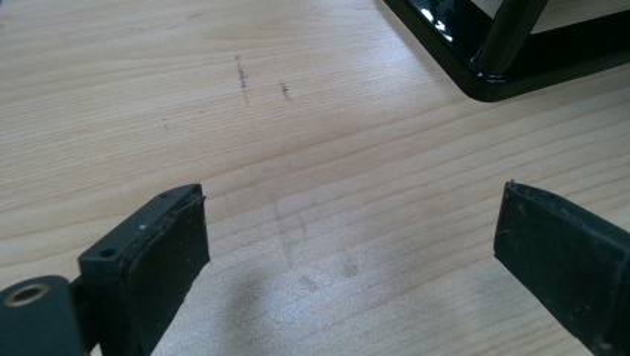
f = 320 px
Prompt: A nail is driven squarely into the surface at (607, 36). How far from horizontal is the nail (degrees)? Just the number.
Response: 83

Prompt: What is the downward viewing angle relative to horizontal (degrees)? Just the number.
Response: 57

